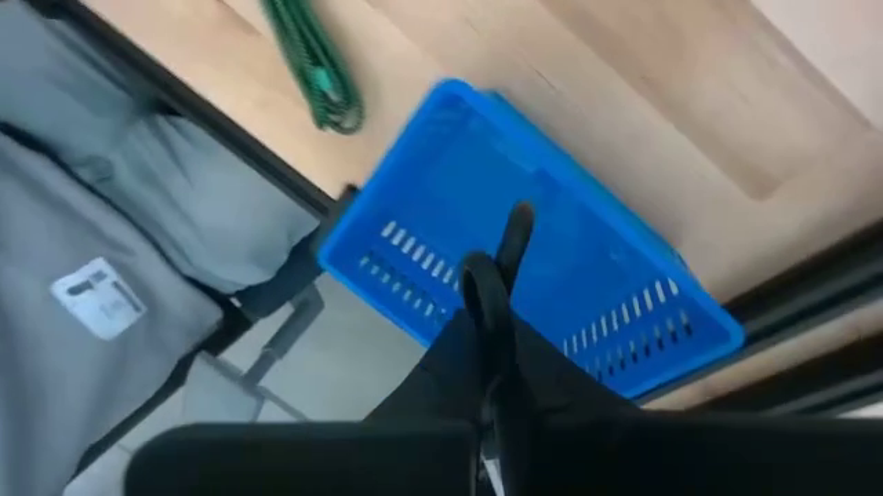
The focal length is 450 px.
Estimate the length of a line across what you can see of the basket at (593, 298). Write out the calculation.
Actual size ≈ 15.5 cm
Edge pixels: (382, 159), (670, 383)
Size in pixels = √((670 − 382)² + (383 − 159)²) = 365 px
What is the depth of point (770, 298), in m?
0.205
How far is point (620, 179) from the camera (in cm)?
20.8
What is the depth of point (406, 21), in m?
0.201
